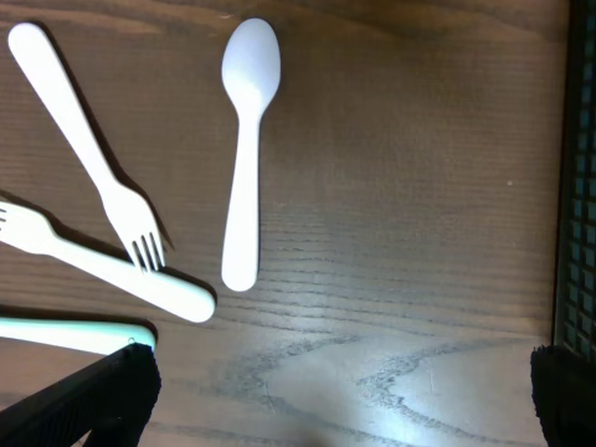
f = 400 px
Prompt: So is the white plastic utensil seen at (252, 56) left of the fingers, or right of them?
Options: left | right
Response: left

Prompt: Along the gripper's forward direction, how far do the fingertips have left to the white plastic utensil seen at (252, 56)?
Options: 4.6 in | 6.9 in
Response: 6.9 in

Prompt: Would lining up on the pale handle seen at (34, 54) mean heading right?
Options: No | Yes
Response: No

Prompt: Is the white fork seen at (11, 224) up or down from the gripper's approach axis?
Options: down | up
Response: down

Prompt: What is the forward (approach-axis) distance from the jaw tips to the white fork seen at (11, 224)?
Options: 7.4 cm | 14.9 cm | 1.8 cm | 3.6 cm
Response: 14.9 cm

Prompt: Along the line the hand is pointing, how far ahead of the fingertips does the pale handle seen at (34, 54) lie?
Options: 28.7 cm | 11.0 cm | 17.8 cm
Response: 17.8 cm

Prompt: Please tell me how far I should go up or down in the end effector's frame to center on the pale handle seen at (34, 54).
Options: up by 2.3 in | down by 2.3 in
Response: up by 2.3 in

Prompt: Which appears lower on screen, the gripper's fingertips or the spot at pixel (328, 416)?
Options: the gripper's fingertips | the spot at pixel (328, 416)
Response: the spot at pixel (328, 416)

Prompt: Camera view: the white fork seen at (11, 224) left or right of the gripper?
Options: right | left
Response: left

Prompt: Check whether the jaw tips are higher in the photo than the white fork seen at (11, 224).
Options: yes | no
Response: no

